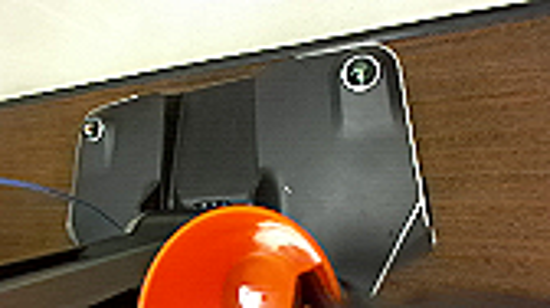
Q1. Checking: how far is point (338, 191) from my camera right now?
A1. 41.8 centimetres

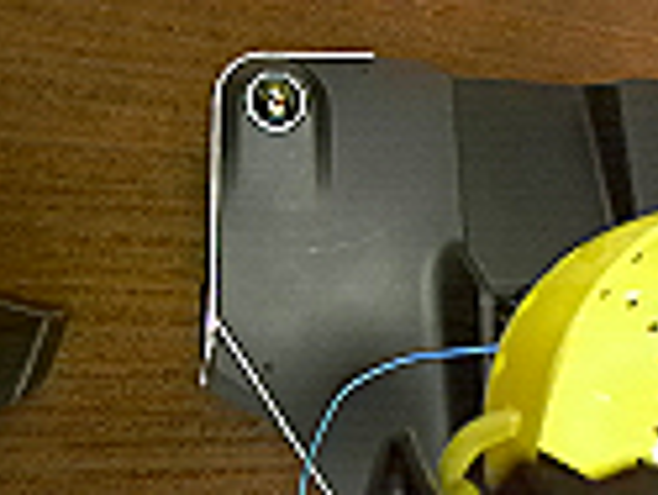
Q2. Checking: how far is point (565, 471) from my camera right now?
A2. 11.1 centimetres

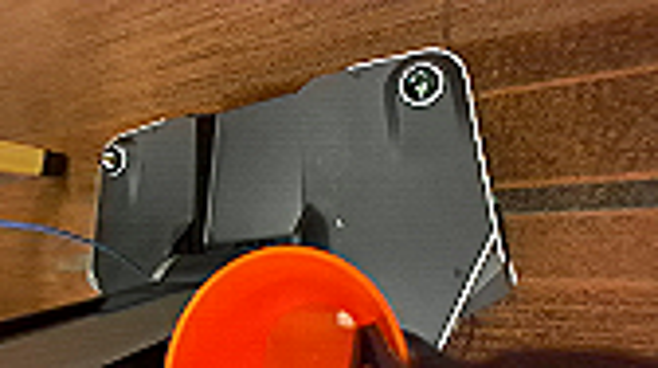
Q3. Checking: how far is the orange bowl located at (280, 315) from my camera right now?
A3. 17.2 centimetres

